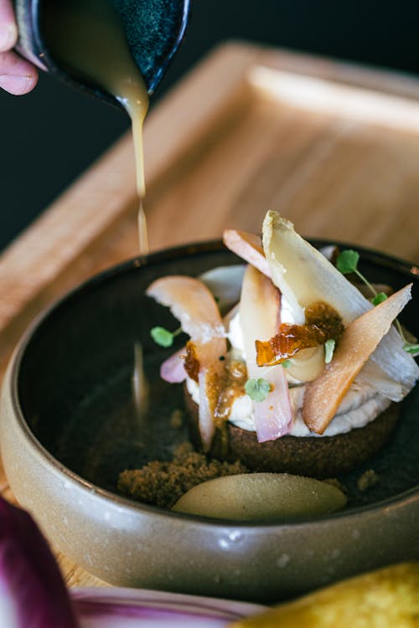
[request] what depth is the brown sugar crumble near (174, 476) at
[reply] 18.4 inches
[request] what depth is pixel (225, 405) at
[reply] 18.7 inches
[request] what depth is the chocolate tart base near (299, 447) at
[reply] 18.5 inches
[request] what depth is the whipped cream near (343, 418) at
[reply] 18.5 inches
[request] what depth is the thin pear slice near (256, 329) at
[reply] 18.5 inches
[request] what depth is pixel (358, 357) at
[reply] 17.8 inches
